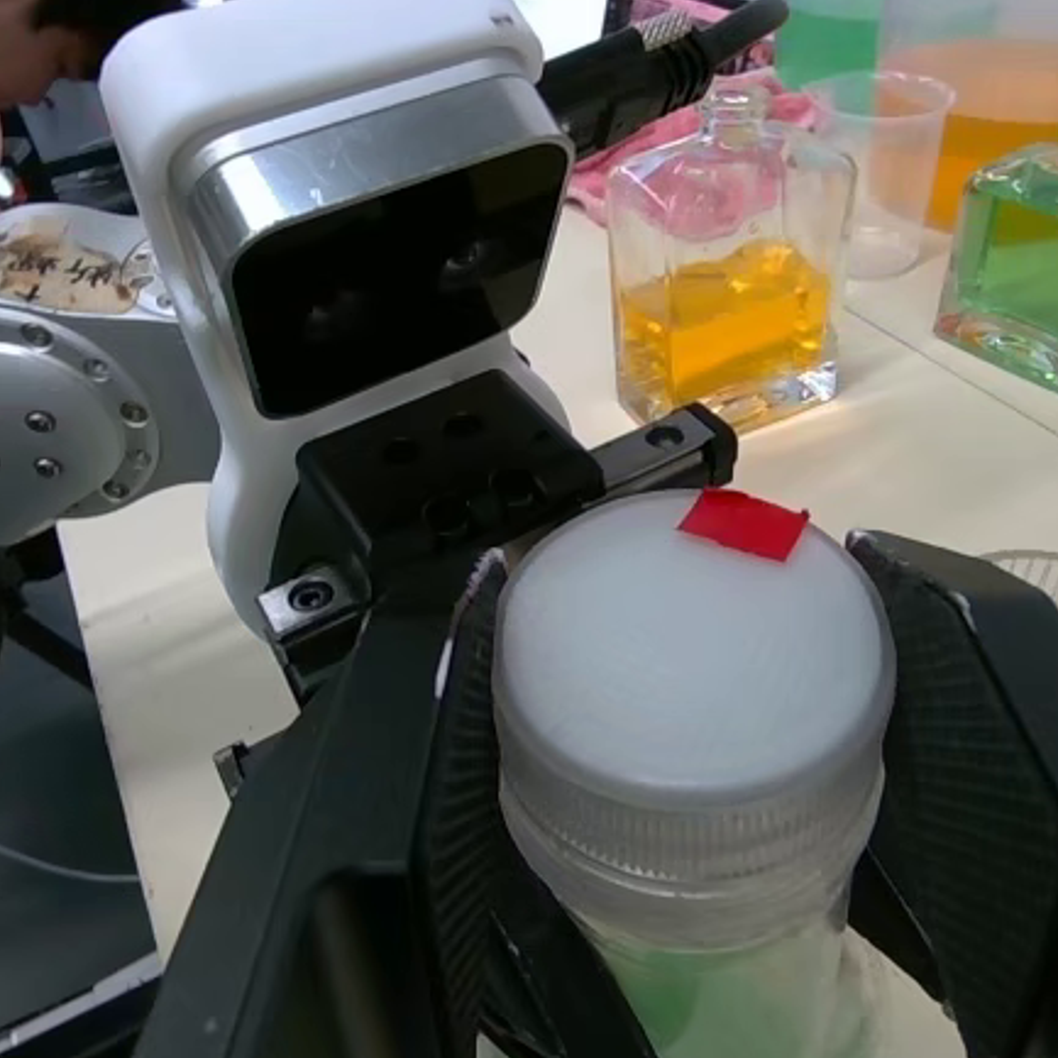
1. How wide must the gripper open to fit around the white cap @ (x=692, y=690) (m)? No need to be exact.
0.03 m.
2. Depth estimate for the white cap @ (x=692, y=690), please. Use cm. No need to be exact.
8 cm.
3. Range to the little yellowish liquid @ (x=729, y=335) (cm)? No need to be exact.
41 cm.
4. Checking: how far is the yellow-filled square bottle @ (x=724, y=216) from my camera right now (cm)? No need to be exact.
38 cm.
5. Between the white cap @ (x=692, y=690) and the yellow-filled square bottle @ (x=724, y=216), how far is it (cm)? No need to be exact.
33 cm.
